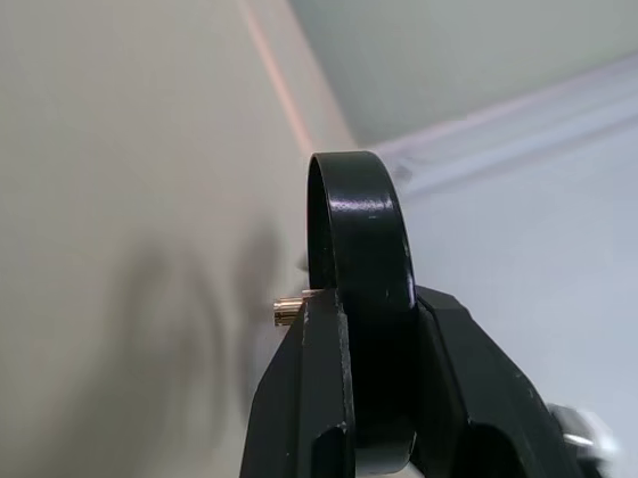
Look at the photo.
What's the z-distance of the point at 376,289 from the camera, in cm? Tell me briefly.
Depth: 8.7 cm.
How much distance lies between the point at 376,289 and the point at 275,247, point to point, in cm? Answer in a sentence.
It's about 22.1 cm.
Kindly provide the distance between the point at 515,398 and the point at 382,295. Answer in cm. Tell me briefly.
Approximately 3.0 cm.
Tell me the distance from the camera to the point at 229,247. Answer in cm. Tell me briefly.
Roughly 24.3 cm from the viewpoint.
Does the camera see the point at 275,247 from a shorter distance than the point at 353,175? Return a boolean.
False
